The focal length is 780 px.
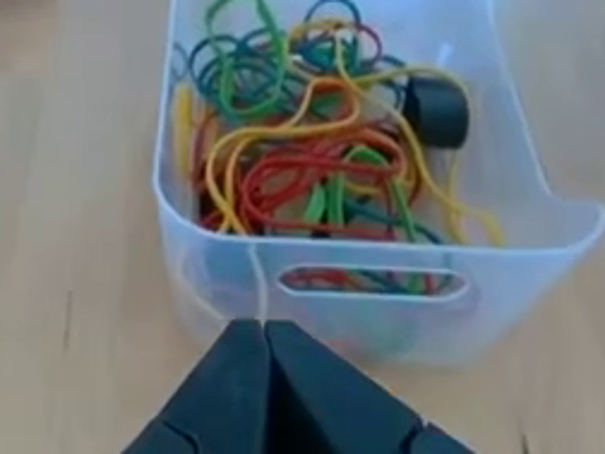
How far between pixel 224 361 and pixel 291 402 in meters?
0.010

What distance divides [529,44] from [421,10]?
0.061 metres

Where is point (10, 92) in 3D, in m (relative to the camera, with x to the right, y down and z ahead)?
(-0.143, -0.066, 0.363)

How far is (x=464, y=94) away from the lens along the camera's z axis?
14.14 inches

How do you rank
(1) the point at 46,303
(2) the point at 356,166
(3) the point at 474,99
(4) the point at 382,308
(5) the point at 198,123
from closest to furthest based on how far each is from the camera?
(4) the point at 382,308 → (1) the point at 46,303 → (2) the point at 356,166 → (5) the point at 198,123 → (3) the point at 474,99

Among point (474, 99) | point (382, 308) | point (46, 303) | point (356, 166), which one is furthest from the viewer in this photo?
point (474, 99)

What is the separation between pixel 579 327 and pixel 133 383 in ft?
0.568

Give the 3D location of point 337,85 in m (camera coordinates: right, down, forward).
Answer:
(0.014, -0.064, 0.361)

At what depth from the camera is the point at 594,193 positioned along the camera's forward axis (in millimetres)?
372

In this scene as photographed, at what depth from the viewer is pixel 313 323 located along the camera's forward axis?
27.1 centimetres

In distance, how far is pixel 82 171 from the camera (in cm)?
33.7

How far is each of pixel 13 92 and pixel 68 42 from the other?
0.153 ft

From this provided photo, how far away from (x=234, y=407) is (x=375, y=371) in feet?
0.730

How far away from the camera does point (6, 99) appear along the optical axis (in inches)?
14.17

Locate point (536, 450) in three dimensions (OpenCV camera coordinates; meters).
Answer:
(0.078, 0.077, 0.285)

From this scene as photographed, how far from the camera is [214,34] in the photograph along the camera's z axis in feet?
1.255

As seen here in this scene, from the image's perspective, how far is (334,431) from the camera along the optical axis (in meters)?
0.074

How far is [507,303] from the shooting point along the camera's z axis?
10.48 inches

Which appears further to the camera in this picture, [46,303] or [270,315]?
[46,303]

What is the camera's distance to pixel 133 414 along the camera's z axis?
26.8cm

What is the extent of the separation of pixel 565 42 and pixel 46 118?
27.8cm

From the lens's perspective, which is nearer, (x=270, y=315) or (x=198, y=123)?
(x=270, y=315)

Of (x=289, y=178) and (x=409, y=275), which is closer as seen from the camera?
(x=409, y=275)
